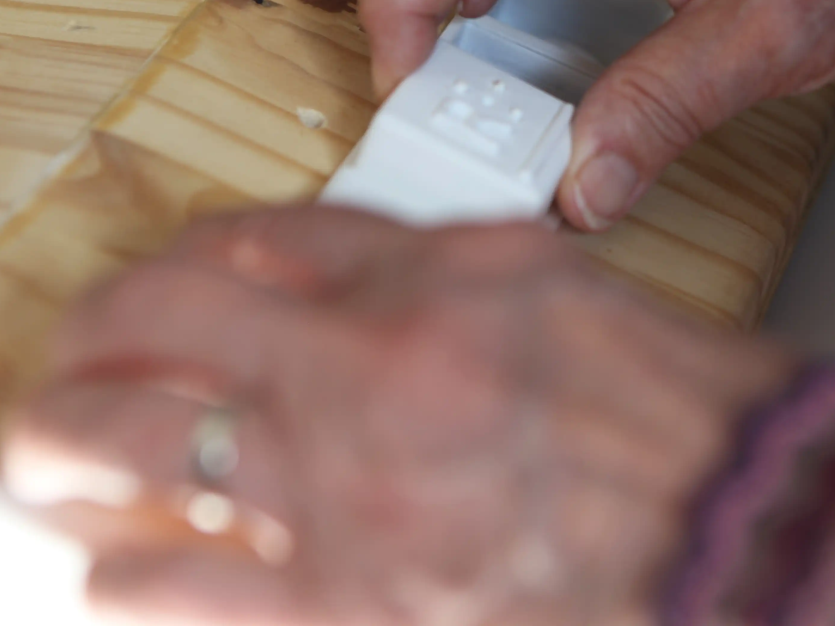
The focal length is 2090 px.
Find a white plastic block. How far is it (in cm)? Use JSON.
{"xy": [503, 95], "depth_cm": 40.4}
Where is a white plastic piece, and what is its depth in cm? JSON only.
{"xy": [459, 145], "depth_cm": 39.4}
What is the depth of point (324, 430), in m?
0.327
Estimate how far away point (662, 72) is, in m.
0.403
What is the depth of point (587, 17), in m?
0.459
